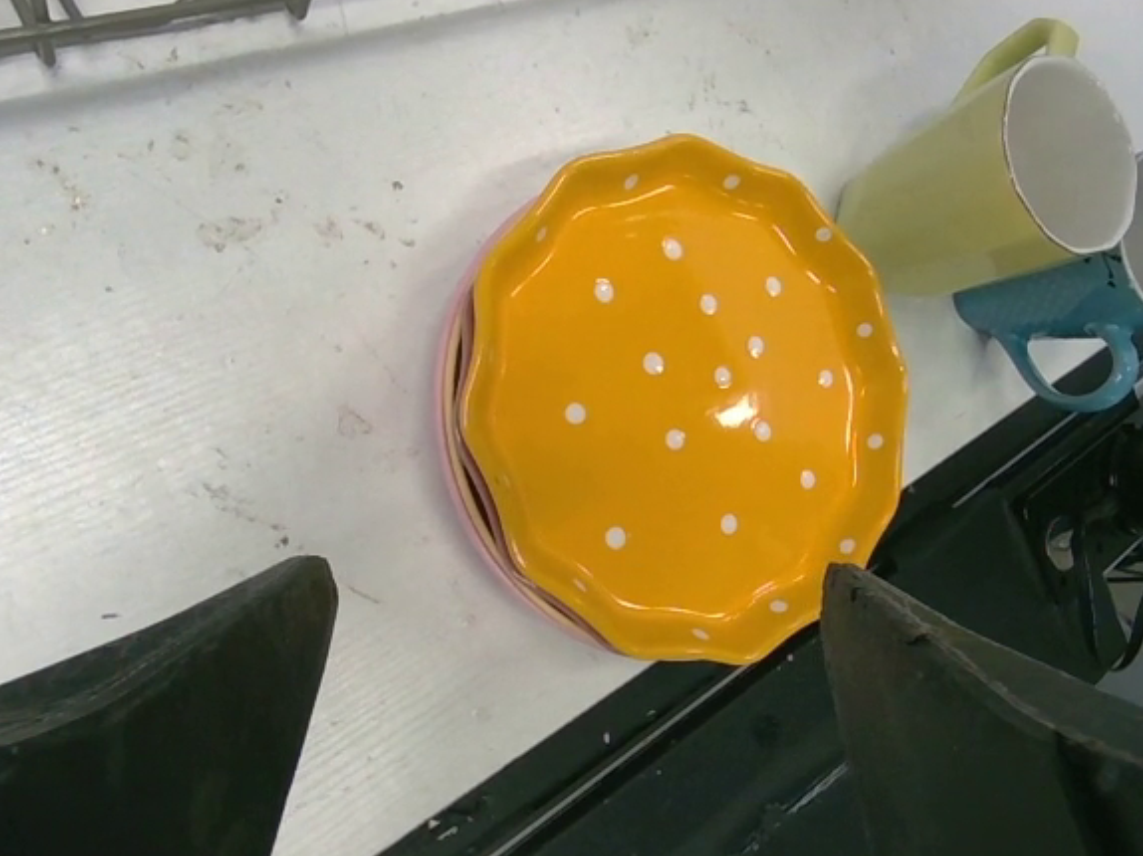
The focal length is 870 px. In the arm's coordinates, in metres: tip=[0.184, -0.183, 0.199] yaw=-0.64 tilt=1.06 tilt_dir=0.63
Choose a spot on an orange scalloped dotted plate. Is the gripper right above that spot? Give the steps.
Orange scalloped dotted plate: pixel (687, 383)
Where the gripper would land: (348, 567)
Offset right in the image ≈ 0.115 m
Offset up in the image ≈ 0.072 m
Image right, in the arm's axes = (cos(yaw), sin(yaw)) = (cos(-0.64), sin(-0.64)) = (0.802, -0.597)
Image up, in the arm's axes = (-sin(yaw), cos(yaw)) = (0.597, 0.802)
Move = offset right * image right + offset up * image up = 0.115 * (0.802, -0.597) + 0.072 * (0.597, 0.802) = (0.135, -0.011) m
Goal = tip + move = (0.184, -0.183) + (0.135, -0.011) = (0.319, -0.194) m
Length of the move = sqrt(0.135^2 + (-0.011)^2) = 0.135 m
Lined up (within 0.02 m)? 0.135 >= 0.02, so no
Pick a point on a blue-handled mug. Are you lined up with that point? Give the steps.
Blue-handled mug: pixel (1140, 287)
Where the gripper would land: (348, 567)
Offset right in the image ≈ 0.315 m
Offset up in the image ≈ 0.126 m
Image right, in the arm's axes = (cos(yaw), sin(yaw)) = (cos(-0.64), sin(-0.64)) = (0.802, -0.597)
Image up, in the arm's axes = (-sin(yaw), cos(yaw)) = (0.597, 0.802)
Move = offset right * image right + offset up * image up = 0.315 * (0.802, -0.597) + 0.126 * (0.597, 0.802) = (0.328, -0.087) m
Goal = tip + move = (0.184, -0.183) + (0.328, -0.087) = (0.512, -0.270) m
Length of the move = sqrt(0.328^2 + (-0.087)^2) = 0.339 m
Lined up (within 0.02 m)? 0.339 >= 0.02, so no
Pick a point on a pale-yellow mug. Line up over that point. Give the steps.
Pale-yellow mug: pixel (992, 198)
Where the gripper would land: (348, 567)
Offset right in the image ≈ 0.222 m
Offset up in the image ≈ 0.148 m
Image right, in the arm's axes = (cos(yaw), sin(yaw)) = (cos(-0.64), sin(-0.64)) = (0.802, -0.597)
Image up, in the arm's axes = (-sin(yaw), cos(yaw)) = (0.597, 0.802)
Move = offset right * image right + offset up * image up = 0.222 * (0.802, -0.597) + 0.148 * (0.597, 0.802) = (0.266, -0.014) m
Goal = tip + move = (0.184, -0.183) + (0.266, -0.014) = (0.450, -0.197) m
Length of the move = sqrt(0.266^2 + (-0.014)^2) = 0.266 m
Lined up before moving (within 0.02 m)? 0.266 >= 0.02, so no
